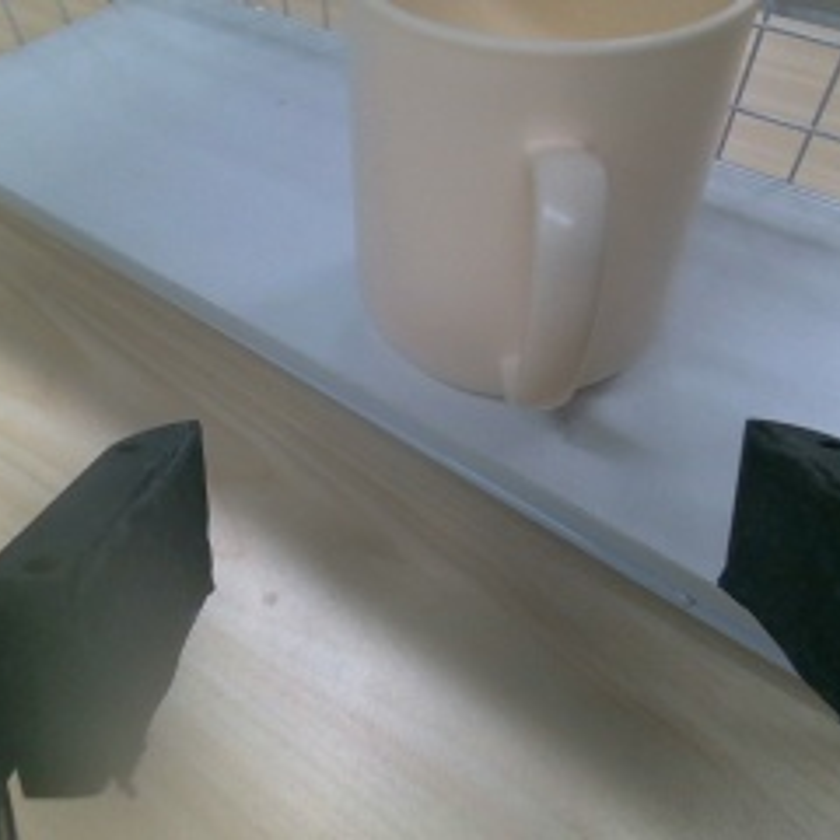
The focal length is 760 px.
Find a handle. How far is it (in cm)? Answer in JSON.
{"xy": [544, 372], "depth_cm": 14.1}
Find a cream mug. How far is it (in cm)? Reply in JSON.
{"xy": [537, 103], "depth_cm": 13.3}
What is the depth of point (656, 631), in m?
0.171
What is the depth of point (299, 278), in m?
0.228
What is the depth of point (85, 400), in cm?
21.9
